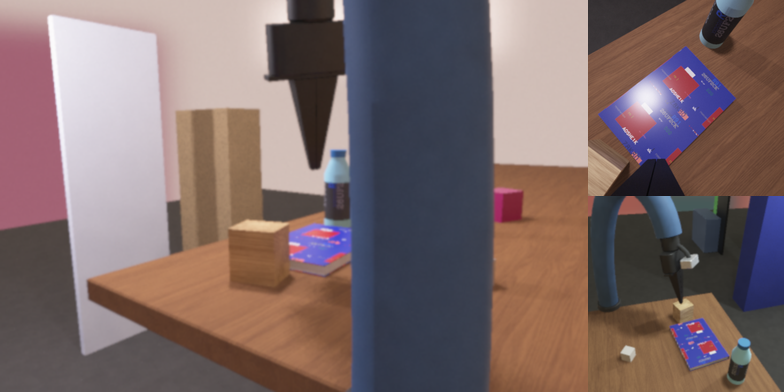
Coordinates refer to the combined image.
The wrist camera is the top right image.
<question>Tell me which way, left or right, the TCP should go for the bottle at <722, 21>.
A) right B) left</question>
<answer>A</answer>
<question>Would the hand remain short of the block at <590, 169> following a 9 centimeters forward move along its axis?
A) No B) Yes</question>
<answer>A</answer>
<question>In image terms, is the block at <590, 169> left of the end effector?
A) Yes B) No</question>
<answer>A</answer>
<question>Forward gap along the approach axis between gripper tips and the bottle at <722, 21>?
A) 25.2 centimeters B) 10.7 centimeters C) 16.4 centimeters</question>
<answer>B</answer>
